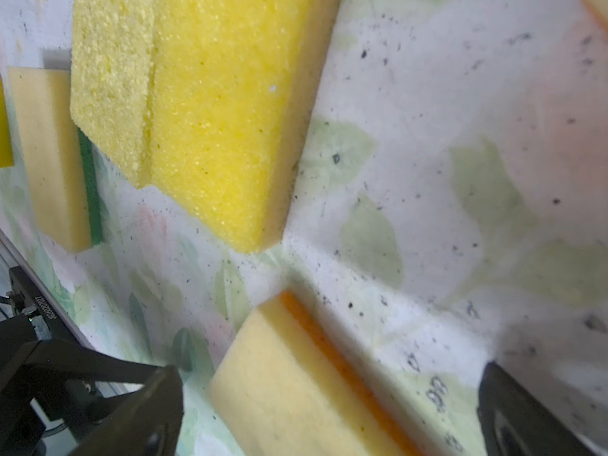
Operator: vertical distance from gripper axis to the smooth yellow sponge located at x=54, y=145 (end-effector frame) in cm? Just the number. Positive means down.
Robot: -2.1
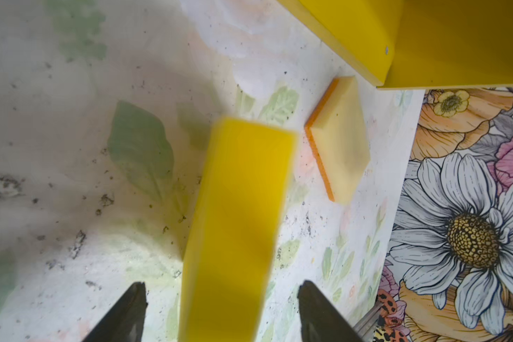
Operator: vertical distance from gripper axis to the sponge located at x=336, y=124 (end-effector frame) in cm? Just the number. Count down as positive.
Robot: -1.9
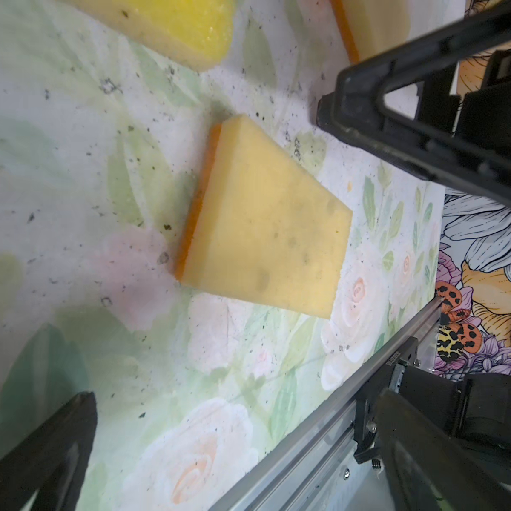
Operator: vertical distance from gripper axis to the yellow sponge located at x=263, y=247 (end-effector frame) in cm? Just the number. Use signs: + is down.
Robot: -2.8
